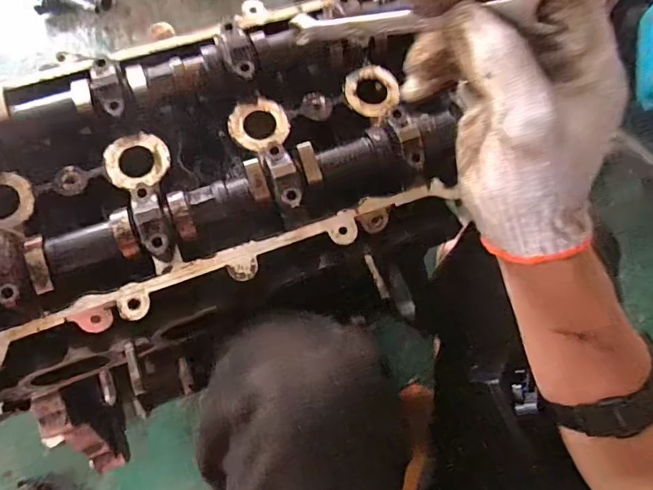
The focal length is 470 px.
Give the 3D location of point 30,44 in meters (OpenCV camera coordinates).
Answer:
(-0.636, -0.430, 0.980)

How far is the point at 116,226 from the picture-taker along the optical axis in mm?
283

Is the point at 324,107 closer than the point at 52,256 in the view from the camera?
No

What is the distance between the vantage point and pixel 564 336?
0.912 ft

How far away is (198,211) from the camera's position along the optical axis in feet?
0.973

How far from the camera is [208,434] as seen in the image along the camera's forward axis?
0.293 metres

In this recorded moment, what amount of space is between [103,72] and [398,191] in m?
0.211

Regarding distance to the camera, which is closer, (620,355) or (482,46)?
(482,46)

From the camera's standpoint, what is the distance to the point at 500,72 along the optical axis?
19.1cm

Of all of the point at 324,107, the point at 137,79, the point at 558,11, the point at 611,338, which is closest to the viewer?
the point at 558,11

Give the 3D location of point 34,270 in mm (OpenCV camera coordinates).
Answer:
(-171, 15, 271)

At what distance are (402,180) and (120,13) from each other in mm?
940

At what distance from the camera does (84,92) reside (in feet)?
0.972

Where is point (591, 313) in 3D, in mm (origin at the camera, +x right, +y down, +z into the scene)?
(144, 37, 261)

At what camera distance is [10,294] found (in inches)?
10.50

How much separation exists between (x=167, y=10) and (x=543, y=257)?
3.339ft

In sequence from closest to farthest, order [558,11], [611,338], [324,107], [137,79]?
[558,11]
[611,338]
[137,79]
[324,107]

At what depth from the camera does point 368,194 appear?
0.324 m

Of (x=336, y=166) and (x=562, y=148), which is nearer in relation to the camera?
(x=562, y=148)

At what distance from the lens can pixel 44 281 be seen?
0.273 metres

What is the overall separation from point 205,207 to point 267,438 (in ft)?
0.474

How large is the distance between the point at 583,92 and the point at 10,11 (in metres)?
1.224

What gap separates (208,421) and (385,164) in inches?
7.86
